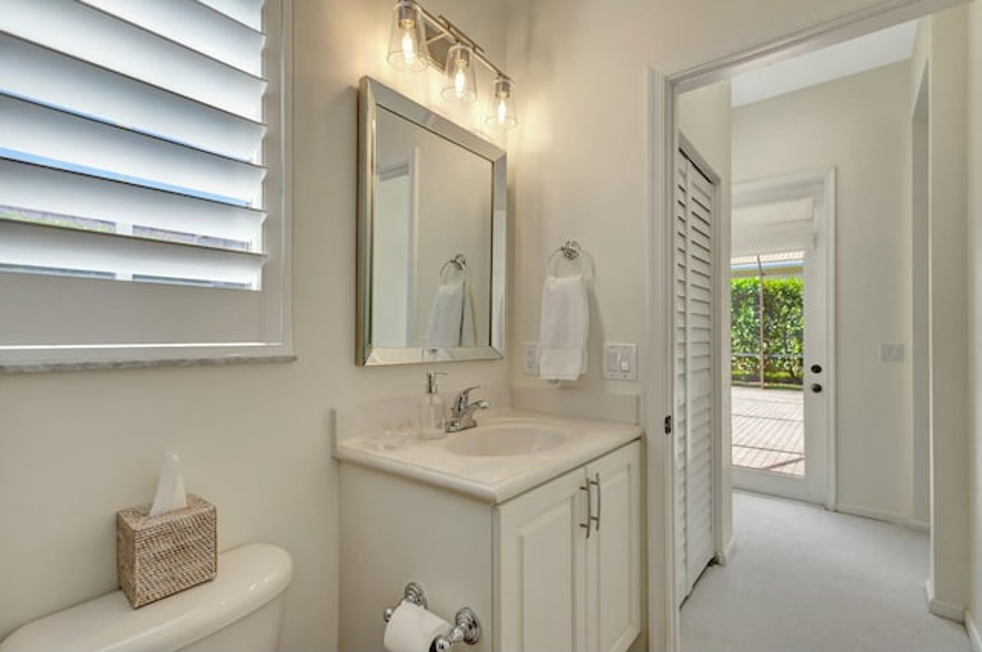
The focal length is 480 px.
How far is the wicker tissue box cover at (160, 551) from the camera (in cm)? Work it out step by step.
Edge pixels: (142, 505), (142, 607)
Physical span ≈ 18.4 cm
Span in the image = 607 - 505 = 102 px
Depth = focal length * physical span / span in the image = 480 * 18.4 / 102 = 86.6 cm
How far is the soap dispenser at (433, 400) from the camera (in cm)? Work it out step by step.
Edge pixels: (432, 370), (432, 438)
Physical span ≈ 20.5 cm
Span in the image = 438 - 370 = 68 px
Depth = focal length * physical span / span in the image = 480 * 20.5 / 68 = 144.7 cm
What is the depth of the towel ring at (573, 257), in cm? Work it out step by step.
Edge pixels: (546, 271), (594, 271)
Physical span ≈ 17.2 cm
Span in the image = 594 - 546 = 48 px
Depth = focal length * physical span / span in the image = 480 * 17.2 / 48 = 172.0 cm
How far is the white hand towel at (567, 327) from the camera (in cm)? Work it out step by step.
Edge pixels: (566, 275), (562, 380)
Physical span ≈ 36.1 cm
Span in the image = sqrt((566 - 562)^2 + (380 - 275)^2) = 105 px
Depth = focal length * physical span / span in the image = 480 * 36.1 / 105 = 165.0 cm
